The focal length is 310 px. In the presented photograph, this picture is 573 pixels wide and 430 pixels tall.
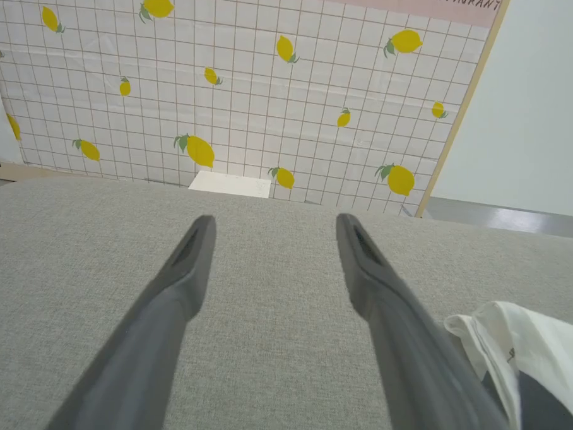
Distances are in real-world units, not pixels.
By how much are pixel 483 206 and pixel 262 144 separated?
866 mm

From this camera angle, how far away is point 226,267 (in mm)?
290

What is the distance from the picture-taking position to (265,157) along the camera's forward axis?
90.8 centimetres

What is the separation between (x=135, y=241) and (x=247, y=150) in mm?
632

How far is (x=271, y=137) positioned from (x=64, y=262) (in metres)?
0.68

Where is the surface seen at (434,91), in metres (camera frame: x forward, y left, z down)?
(0.802, -0.375, -0.316)

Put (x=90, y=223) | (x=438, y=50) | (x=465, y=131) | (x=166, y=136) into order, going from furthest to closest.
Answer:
(x=465, y=131)
(x=166, y=136)
(x=438, y=50)
(x=90, y=223)

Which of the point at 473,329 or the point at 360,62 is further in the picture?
the point at 360,62

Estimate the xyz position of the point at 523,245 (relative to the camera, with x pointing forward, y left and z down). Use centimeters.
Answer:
(40.8, -29.8, 3.9)

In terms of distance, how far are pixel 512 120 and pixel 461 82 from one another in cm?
36.1

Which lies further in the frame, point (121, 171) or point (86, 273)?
point (121, 171)

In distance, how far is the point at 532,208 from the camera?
1190mm

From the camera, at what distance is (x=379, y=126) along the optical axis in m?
0.85

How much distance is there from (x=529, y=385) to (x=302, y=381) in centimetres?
14.1

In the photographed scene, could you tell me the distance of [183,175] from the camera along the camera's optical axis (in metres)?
0.95

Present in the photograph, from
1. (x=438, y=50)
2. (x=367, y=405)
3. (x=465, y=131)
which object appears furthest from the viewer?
(x=465, y=131)

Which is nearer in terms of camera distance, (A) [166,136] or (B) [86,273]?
(B) [86,273]

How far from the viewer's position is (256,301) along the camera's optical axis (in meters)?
0.26

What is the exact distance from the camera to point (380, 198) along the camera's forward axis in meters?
0.97

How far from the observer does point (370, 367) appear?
224 mm

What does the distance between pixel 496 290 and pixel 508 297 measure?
11 mm

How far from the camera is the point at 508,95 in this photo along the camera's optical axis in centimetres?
97.3

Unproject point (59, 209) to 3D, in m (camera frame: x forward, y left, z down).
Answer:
(0.340, 0.265, -0.006)
